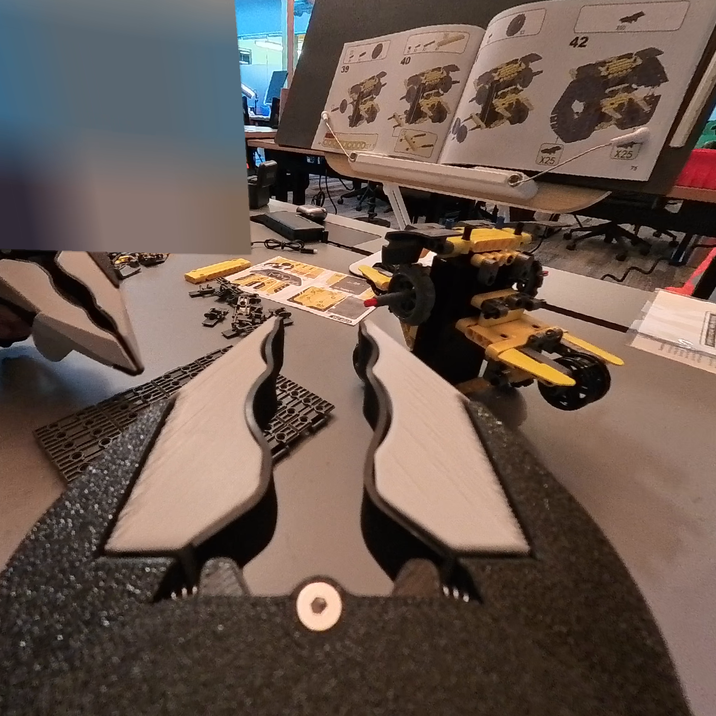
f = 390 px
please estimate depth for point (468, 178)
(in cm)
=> ~38.3cm
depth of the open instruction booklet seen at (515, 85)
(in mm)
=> ~359mm
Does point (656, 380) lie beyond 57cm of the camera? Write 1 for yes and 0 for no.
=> 0
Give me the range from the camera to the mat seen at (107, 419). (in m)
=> ~0.239m
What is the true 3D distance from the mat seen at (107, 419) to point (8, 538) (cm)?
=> ~8.2cm
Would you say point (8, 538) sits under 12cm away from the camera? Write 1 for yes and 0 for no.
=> 0
